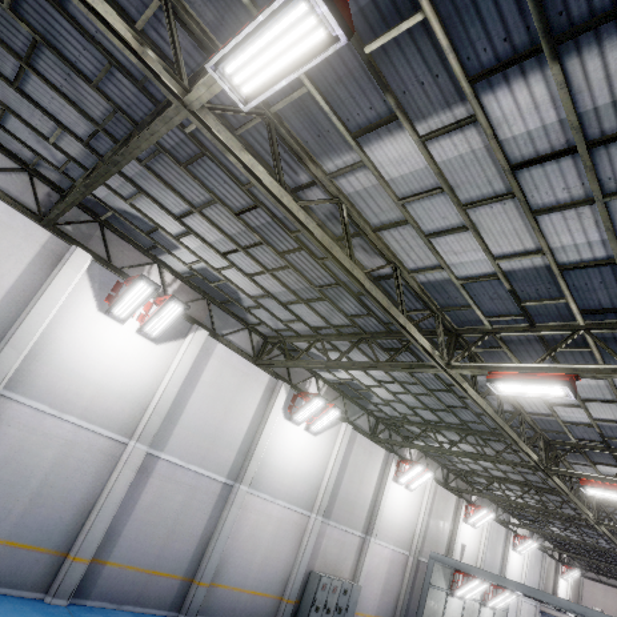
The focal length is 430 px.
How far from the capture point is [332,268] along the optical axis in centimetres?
1018

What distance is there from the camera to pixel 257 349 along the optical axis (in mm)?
15663

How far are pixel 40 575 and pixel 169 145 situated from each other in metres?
10.7

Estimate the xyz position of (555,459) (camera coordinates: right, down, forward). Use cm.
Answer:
(914, 560, 1503)

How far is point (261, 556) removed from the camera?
1497cm

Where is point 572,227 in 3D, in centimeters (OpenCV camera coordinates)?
(414, -126, 652)

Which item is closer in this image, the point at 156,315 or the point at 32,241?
the point at 32,241

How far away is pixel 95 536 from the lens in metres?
11.3

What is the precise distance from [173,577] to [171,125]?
41.9 ft

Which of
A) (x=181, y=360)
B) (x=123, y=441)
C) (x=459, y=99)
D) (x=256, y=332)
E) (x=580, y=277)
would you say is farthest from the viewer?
(x=256, y=332)

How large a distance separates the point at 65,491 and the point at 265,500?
666 cm

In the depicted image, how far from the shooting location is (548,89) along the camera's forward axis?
5.02m

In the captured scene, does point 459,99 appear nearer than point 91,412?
Yes

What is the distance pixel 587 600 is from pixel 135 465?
48146mm

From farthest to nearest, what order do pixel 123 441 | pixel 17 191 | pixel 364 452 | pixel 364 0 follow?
1. pixel 364 452
2. pixel 123 441
3. pixel 17 191
4. pixel 364 0

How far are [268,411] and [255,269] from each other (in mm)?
6100

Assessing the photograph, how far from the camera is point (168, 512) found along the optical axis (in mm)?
12872

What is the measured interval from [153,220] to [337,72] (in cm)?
708

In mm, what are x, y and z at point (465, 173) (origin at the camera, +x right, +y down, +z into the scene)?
(2400, -2024, 6459)

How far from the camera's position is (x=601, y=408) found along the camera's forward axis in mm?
11152

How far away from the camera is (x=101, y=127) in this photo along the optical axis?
28.8 feet

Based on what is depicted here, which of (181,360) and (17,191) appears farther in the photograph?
(181,360)

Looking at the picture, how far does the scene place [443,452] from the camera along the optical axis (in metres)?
16.8
